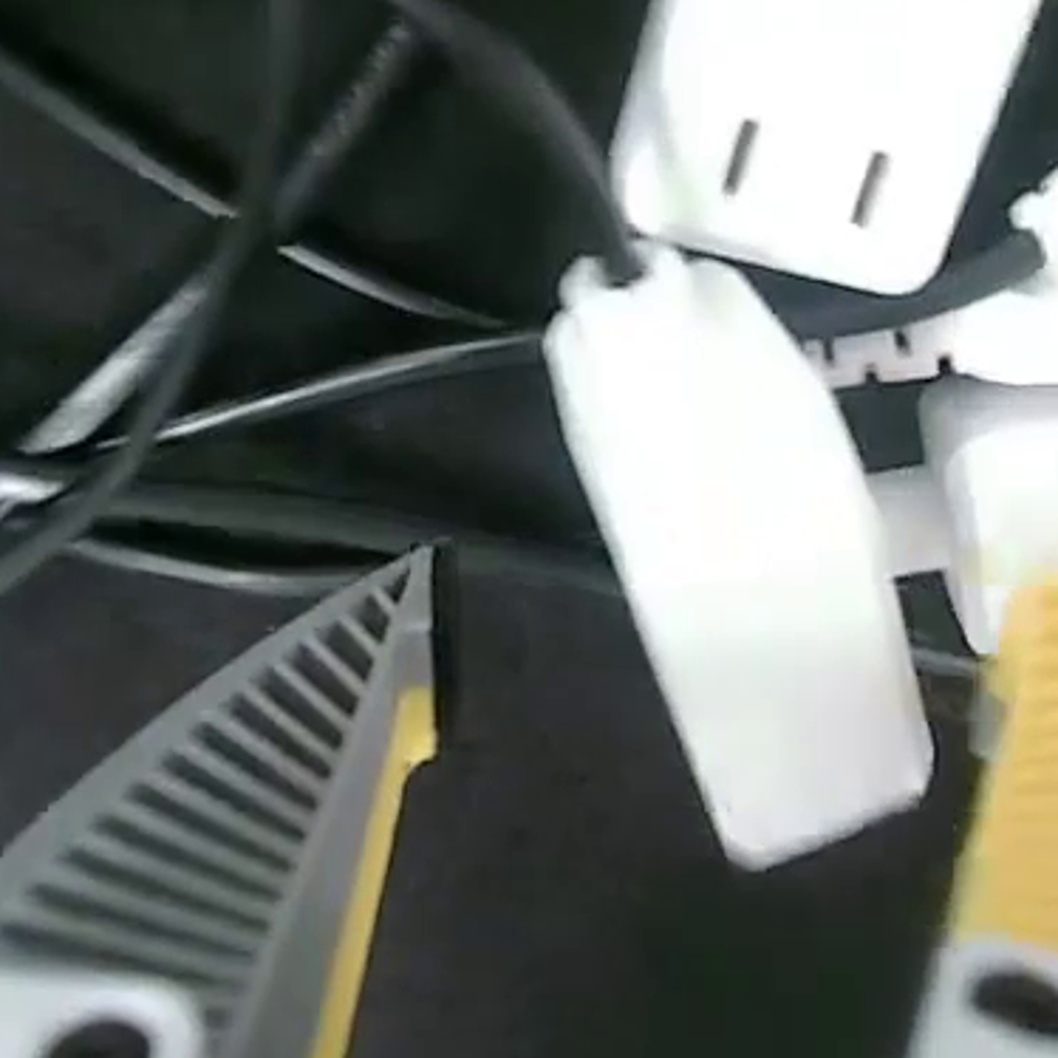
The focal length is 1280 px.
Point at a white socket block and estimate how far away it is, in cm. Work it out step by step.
Position in the image: (731, 544)
Opposite edges: (622, 584), (870, 489)
Size in pixels = sqrt((870 - 622)^2 + (584 - 489)^2) = 266 px
Actual size ≈ 2.2 cm
Distance = focal length * actual size / size in pixels = 1280 * 2.2 / 266 = 10.6 cm
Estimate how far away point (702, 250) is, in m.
0.110
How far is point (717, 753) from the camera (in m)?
0.112
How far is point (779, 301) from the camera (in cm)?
12.5
